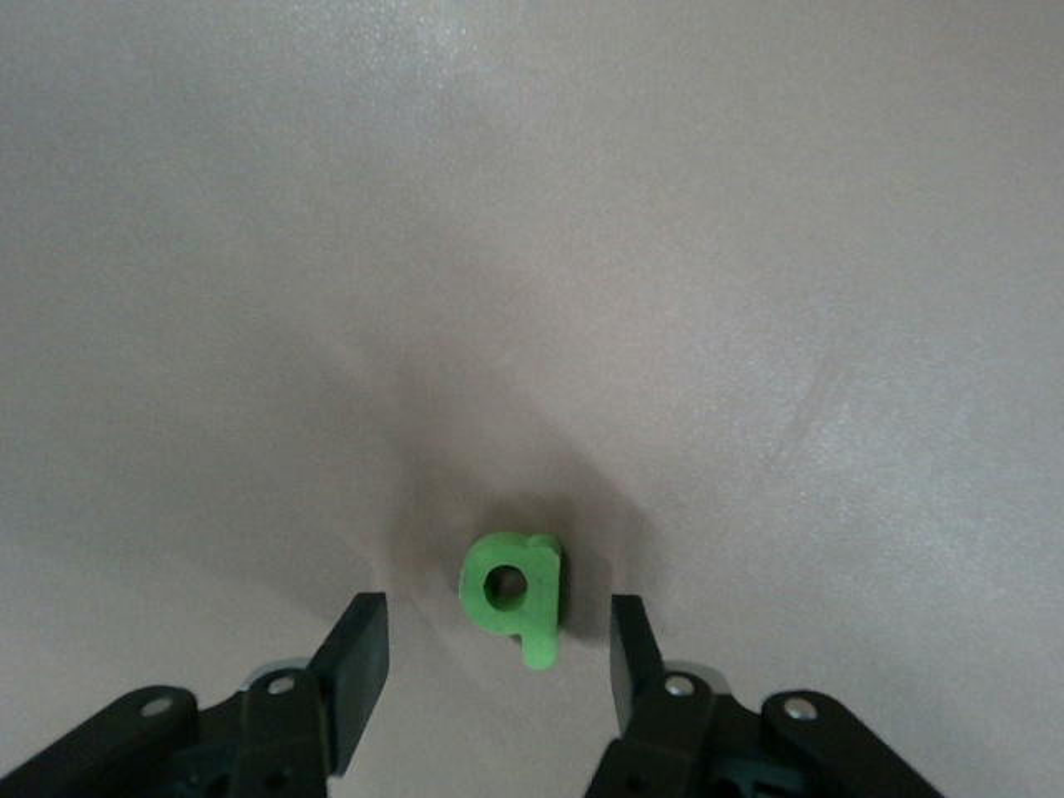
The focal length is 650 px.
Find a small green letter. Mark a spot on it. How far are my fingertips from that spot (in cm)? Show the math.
Where the fingertips would meet: at (496, 649), depth ≈ 16.4 cm
Small green letter: at (511, 572), depth ≈ 15.6 cm
Ahead = object depth - fingertip depth = 15.6 - 16.4 = -0.8 cm
Right of the fingertips ≈ 0.4 cm
Down from the fingertips ≈ -2.2 cm
Total distance = √(ahead² + right² + down²) = √((-0.8)² + 0.4² + (-2.2)²) = 2.4 cm
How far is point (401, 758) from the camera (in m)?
0.168
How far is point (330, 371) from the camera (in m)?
0.150
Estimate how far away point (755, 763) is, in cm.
10.2
